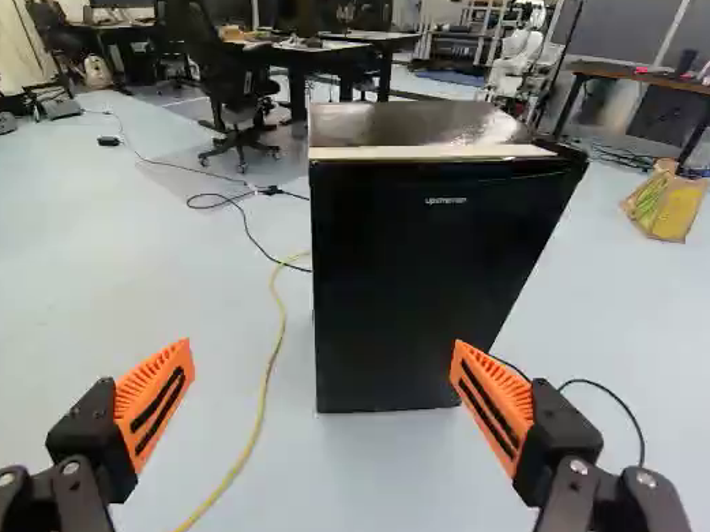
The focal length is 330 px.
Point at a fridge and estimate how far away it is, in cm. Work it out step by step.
Position in the image: (439, 268)
Opposite edges: (312, 258), (541, 252)
Span in pixels = √((541 − 312)² + (258 − 252)²) = 229 px
Physical span ≈ 45.2 cm
Distance from the camera = focal length × physical span ÷ span in pixels = 330 × 45.2 ÷ 229 = 65.1 cm
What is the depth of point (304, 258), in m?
1.64
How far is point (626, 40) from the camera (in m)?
2.52
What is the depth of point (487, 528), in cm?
79.1
